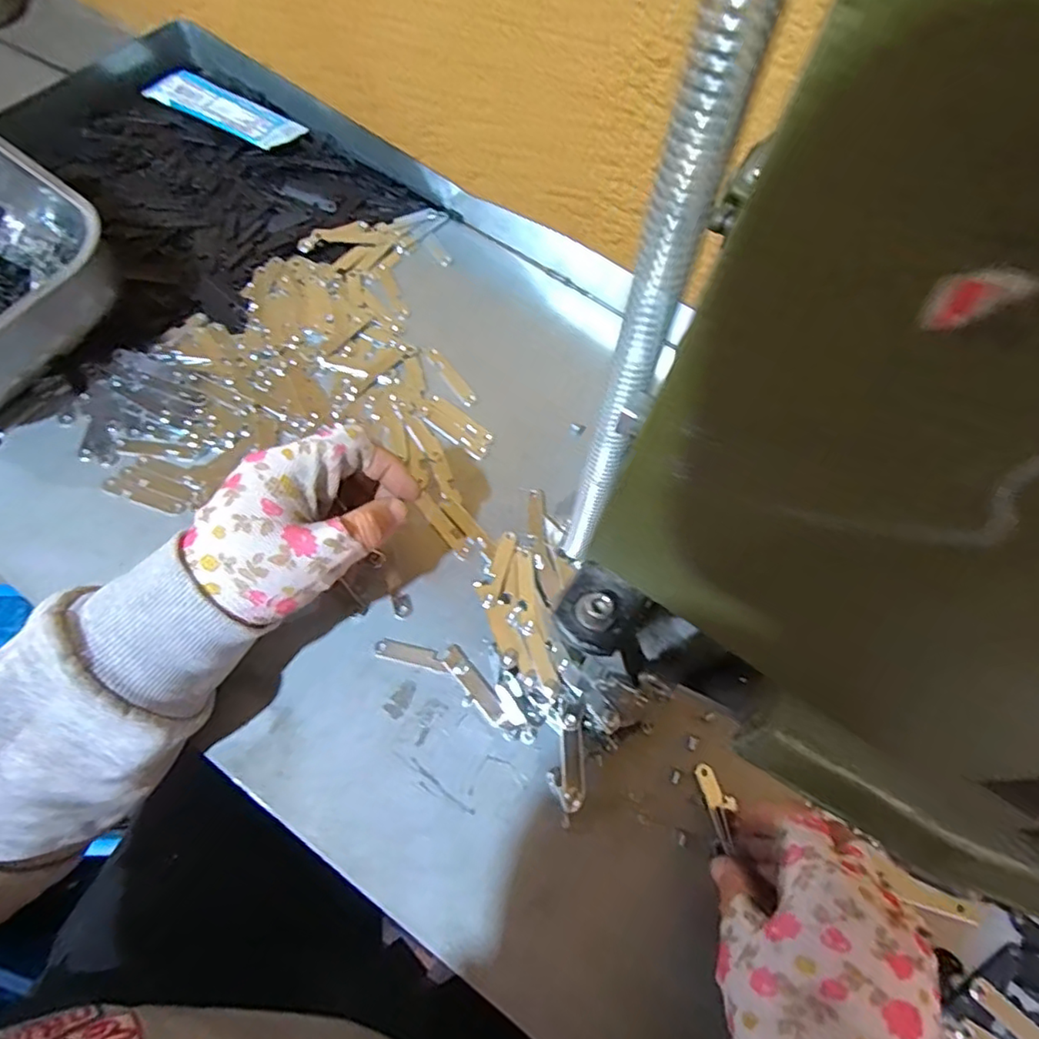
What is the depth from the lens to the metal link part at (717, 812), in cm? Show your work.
Edges: (700, 763), (732, 854)
Actual size parallel to the image plane ≈ 5.1 cm
Size in pixels = √((732 − 700)² + (854 − 763)²) = 96 px
Focal length ≈ 610 px
Depth = focal length × actual size / size in pixels = 610 × 5.1 / 96 = 32.4 cm
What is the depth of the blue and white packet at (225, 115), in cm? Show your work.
Edges: (157, 81), (293, 141)
Actual size parallel to the image plane ≈ 12.1 cm
Size in pixels = √((293 − 157)² + (141 − 81)²) = 149 px
Depth = focal length × actual size / size in pixels = 610 × 12.1 / 149 = 49.5 cm
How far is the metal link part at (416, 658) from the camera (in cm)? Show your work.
Edges: (374, 648), (446, 663)
Actual size parallel to the image plane ≈ 4.2 cm
Size in pixels = √((446 − 374)² + (663 − 648)²) = 74 px
Depth = focal length × actual size / size in pixels = 610 × 4.2 / 74 = 34.6 cm
